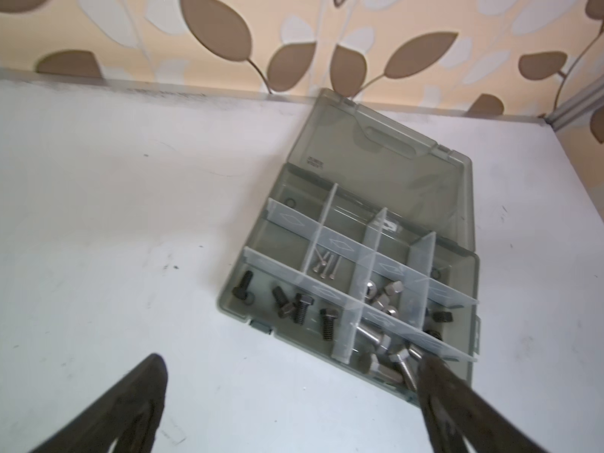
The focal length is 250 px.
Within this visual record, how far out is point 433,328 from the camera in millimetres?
353

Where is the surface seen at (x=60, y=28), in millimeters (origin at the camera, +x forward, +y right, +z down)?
(335, -334, -256)

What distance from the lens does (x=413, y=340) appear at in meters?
0.32

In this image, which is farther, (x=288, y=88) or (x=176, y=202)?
(x=288, y=88)

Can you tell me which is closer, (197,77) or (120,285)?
(120,285)

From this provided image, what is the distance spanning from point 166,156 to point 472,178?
19.95 inches

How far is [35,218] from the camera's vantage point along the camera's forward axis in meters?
0.29

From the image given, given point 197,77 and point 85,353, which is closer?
point 85,353

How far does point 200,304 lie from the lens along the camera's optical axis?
0.990 feet

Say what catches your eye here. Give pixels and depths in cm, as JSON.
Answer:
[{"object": "containers", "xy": [295, 221], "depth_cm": 32.7}]

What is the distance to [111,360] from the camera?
264 millimetres

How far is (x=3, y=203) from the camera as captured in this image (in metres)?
0.29

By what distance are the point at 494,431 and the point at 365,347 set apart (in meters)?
0.28

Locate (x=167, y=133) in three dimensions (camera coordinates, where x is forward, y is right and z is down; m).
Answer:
(0.376, -0.205, -0.132)

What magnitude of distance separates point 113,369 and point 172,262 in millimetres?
118

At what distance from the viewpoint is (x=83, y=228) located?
0.30 metres

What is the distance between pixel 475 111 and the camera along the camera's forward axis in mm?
583

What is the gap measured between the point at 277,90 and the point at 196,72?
0.14 meters
